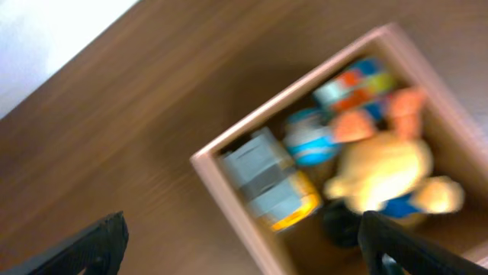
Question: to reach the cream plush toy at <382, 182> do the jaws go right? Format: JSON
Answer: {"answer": true}

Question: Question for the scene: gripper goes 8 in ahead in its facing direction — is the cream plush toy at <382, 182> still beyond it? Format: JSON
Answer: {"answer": false}

